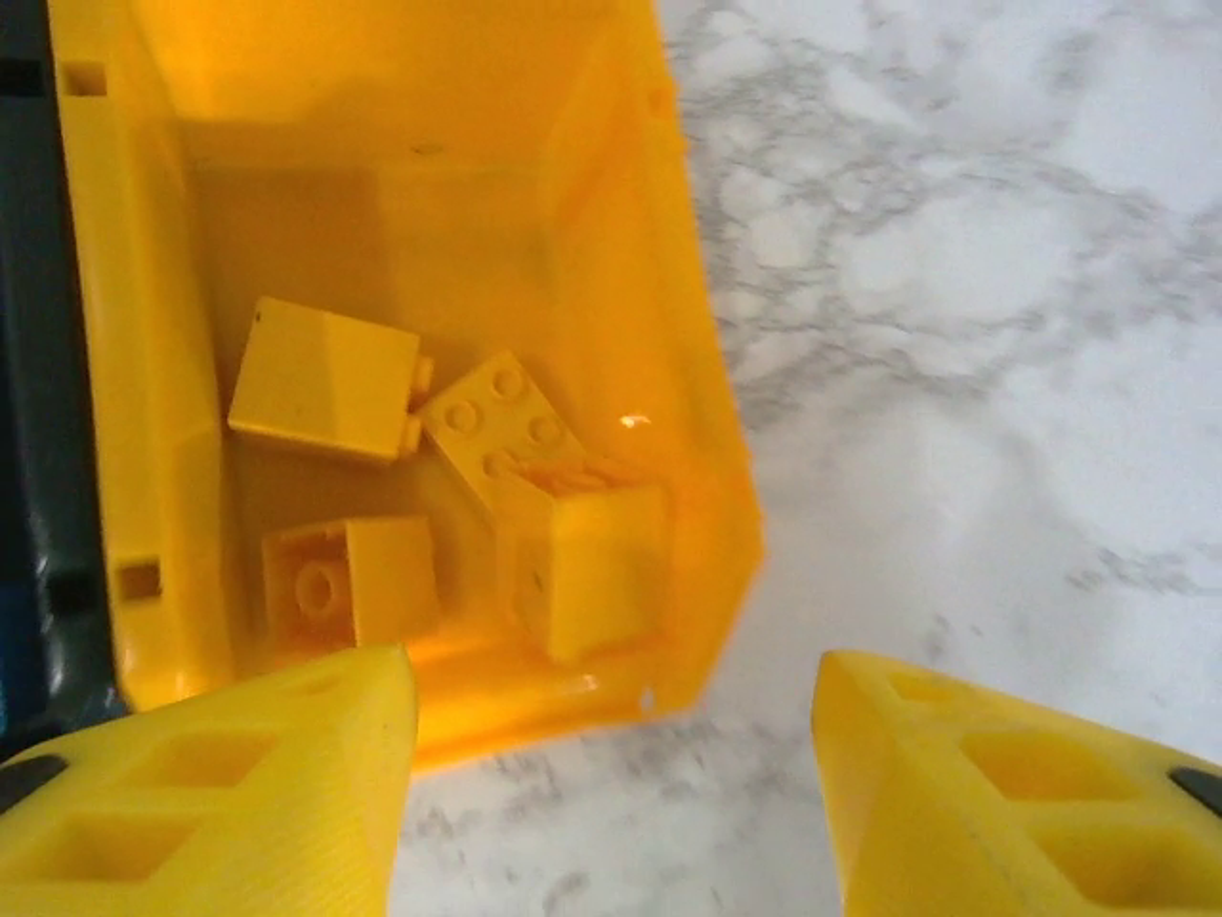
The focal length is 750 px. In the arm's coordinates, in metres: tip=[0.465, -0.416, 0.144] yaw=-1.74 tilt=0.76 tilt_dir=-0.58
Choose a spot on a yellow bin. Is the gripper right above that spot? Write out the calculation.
Yellow bin: pixel (705, 365)
Where the gripper would land: (464, 628)
Offset right in the picture ≈ 0.039 m
Offset up in the picture ≈ 0.061 m
Picture right, in the arm's axes = (cos(yaw), sin(yaw)) = (cos(-1.74), sin(-1.74)) = (-0.168, -0.986)
Picture up, in the arm's axes = (-sin(yaw), cos(yaw)) = (0.986, -0.168)
Move = offset right × picture right + offset up × picture up = 0.039 × (-0.168, -0.986) + 0.061 × (0.986, -0.168) = (0.054, -0.049) m
Goal = tip + move = (0.465, -0.416) + (0.054, -0.049) = (0.519, -0.465) m
Length of the move = √(0.054² + (-0.049)²) = 0.073 m
Lined up (within 0.02 m)? 0.073 ≥ 0.02, so no
